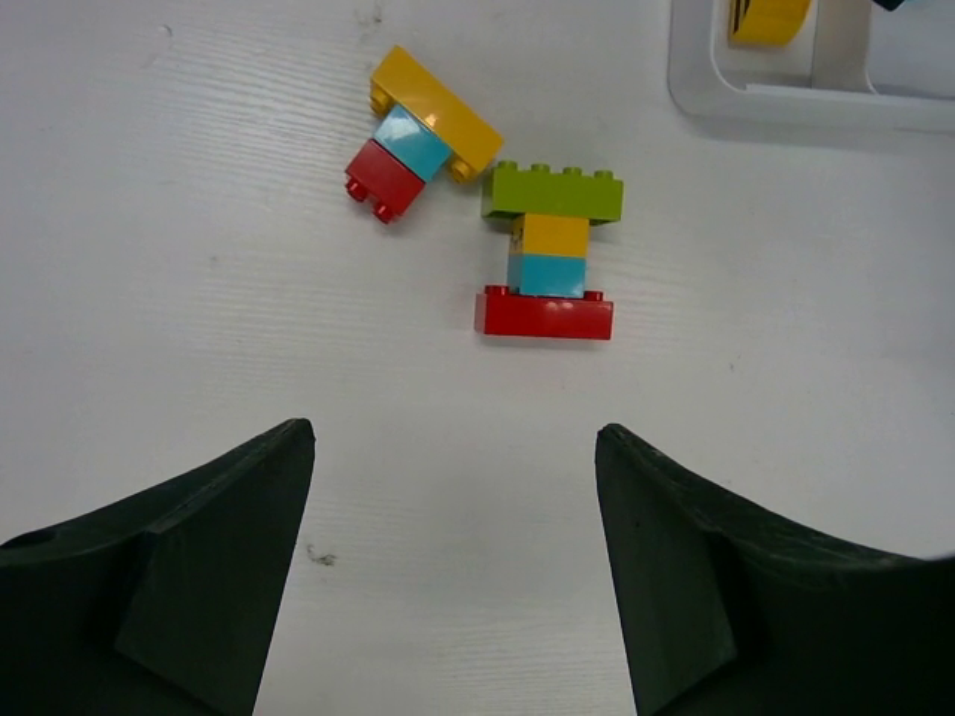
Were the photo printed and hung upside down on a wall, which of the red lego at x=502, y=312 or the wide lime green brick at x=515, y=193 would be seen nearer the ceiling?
The red lego
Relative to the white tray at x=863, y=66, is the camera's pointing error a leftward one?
Yes
